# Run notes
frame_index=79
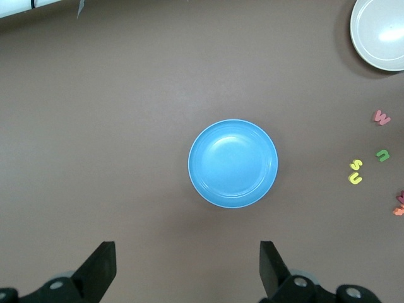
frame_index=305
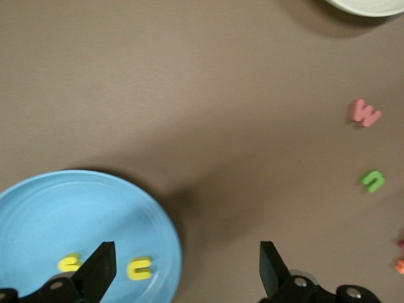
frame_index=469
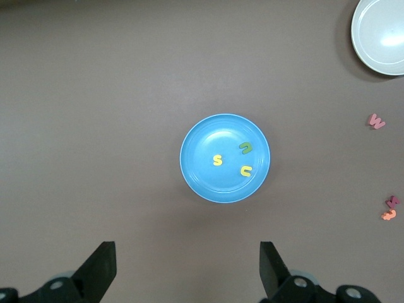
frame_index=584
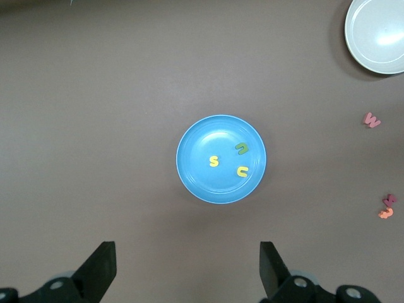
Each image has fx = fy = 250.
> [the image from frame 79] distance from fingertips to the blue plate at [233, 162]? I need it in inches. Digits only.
15.7
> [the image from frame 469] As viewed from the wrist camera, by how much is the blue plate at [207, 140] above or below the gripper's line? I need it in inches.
up: 2.4
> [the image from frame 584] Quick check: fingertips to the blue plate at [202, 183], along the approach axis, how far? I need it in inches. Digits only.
15.3
